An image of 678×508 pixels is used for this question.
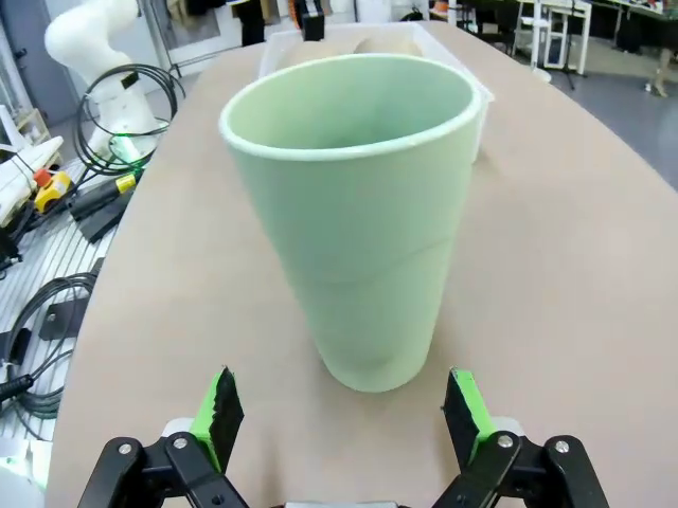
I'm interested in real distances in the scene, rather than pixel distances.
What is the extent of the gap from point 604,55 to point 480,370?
186.28 inches

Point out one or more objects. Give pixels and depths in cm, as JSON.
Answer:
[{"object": "cup", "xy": [355, 212], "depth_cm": 10.3}]

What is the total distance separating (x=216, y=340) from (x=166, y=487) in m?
0.164

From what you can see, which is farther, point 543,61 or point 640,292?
point 543,61

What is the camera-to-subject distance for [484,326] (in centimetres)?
23.1

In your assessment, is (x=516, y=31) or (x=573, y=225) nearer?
(x=573, y=225)

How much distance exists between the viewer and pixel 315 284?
13.5 cm

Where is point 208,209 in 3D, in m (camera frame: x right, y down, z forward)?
(-0.128, -0.056, 0.354)

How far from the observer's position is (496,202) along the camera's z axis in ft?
1.017

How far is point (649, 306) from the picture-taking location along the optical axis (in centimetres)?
21.7

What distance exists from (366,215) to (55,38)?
2.471 feet

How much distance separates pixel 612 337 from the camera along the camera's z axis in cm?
20.8

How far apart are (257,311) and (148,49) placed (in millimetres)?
4185

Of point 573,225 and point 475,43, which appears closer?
point 573,225

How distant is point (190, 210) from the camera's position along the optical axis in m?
0.358

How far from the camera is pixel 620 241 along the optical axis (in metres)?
0.262

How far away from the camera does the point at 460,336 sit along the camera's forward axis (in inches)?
9.05

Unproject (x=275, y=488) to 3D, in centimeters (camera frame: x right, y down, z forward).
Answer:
(-3.5, 11.7, 17.9)
